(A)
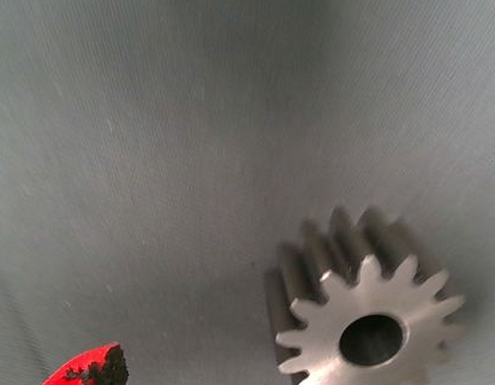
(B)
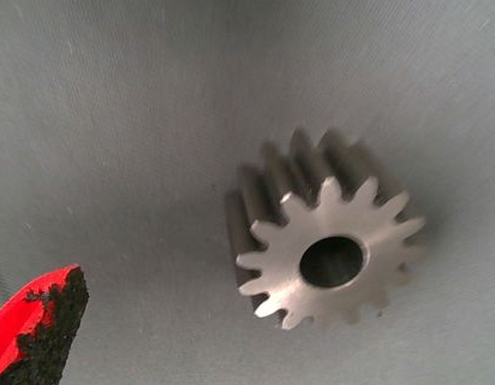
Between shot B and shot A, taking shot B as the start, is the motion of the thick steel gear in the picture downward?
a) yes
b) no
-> a) yes
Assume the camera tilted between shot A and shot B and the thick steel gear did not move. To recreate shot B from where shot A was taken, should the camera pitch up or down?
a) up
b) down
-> b) down
